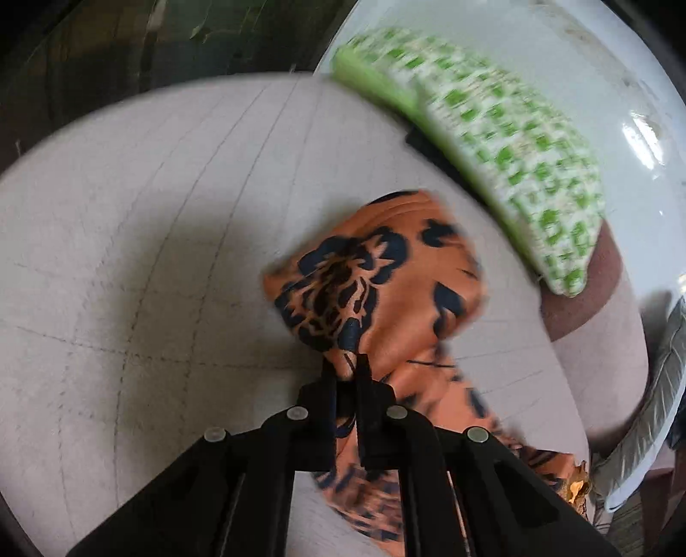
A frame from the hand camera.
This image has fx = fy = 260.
Query: Which is closer to the camera if you compare the spot at (179, 144) and the spot at (509, 180)? Answer in a sentence.
Result: The spot at (179, 144) is closer.
Query: Can you tell how far the spot at (534, 345) is from the camera (inches)? Tell me briefly.
Result: Approximately 12 inches.
Query: Can you tell how far the spot at (506, 316) is from the camera (inches)? Tell me briefly.
Result: Approximately 11 inches.
Query: What's the as-the-crow-flies distance from the spot at (534, 345) to the spot at (506, 316) (inches)? Tell me briefly.
Result: Estimated: 4 inches.
Query: Is distance camera to the spot at (176, 344) smaller than 2.2 inches? True or false?
Result: false
Query: how far away is the spot at (176, 344) from the spot at (179, 144)
(Unit: inches) Tell me briefly.
Result: About 7 inches apart.
Query: How far back from the lens is the spot at (333, 310) (inches)? Answer in a sentence.
Result: It's roughly 5 inches from the lens.
Query: The spot at (335, 195) is how far from the camera (inches)? Tell me briefly.
Result: Maybe 9 inches.
